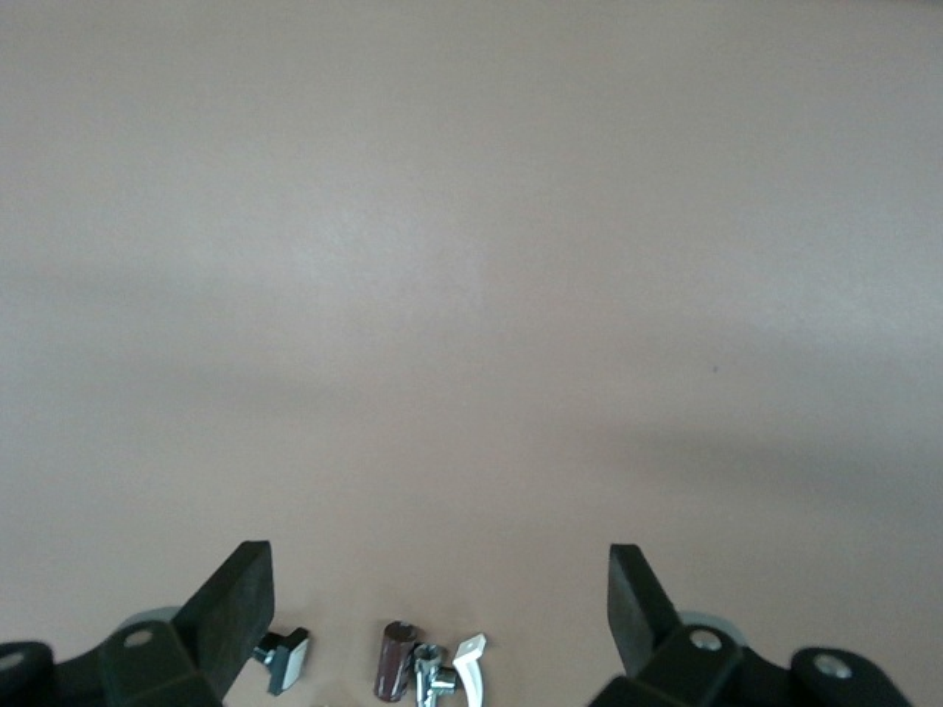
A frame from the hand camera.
Q1. Under 0.18 m from my fingertips to the maroon cylinder @ 394,662? Return a boolean.
A1. false

